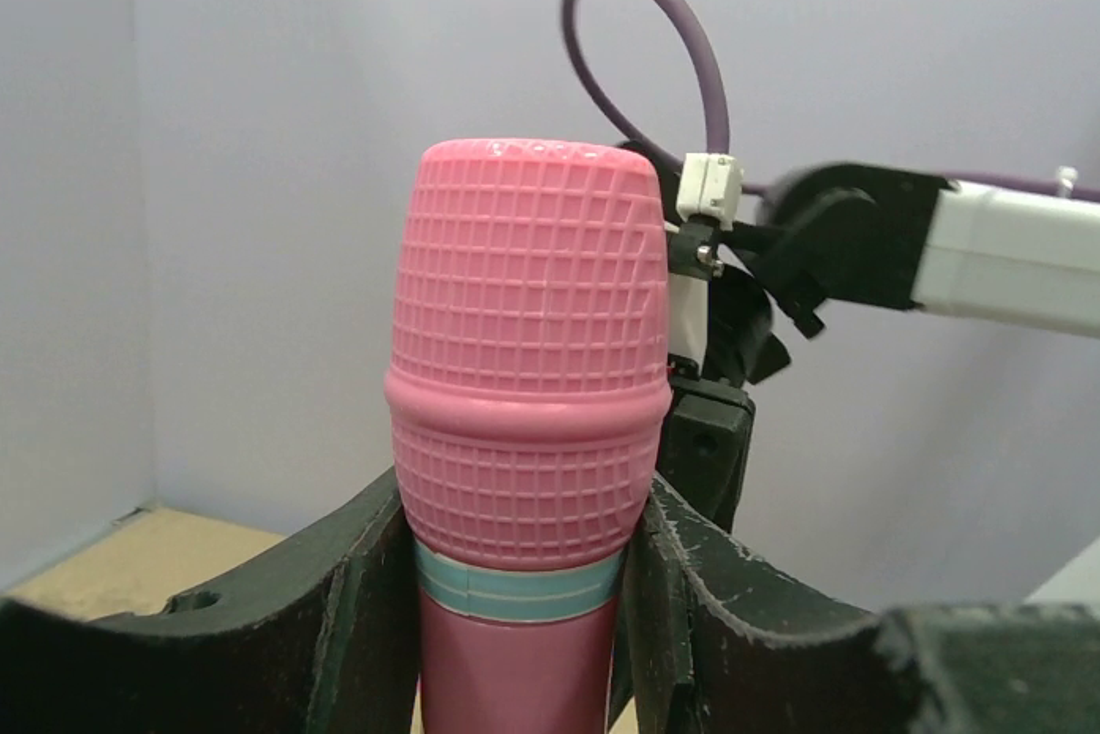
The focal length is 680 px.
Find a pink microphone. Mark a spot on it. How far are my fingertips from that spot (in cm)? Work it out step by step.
Where the fingertips would meet: pixel (527, 472), depth ≈ 14.8 cm
Pink microphone: pixel (527, 390), depth ≈ 9.5 cm
Ahead = object depth - fingertip depth = 9.5 - 14.8 = -5.3 cm
Right of the fingertips ≈ 0.3 cm
Down from the fingertips ≈ -2.0 cm
Distance = √(ahead² + right² + down²) = √((-5.3)² + 0.3² + (-2.0)²) = 5.7 cm
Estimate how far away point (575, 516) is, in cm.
10.0
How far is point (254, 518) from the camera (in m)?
0.804
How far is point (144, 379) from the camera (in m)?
0.779
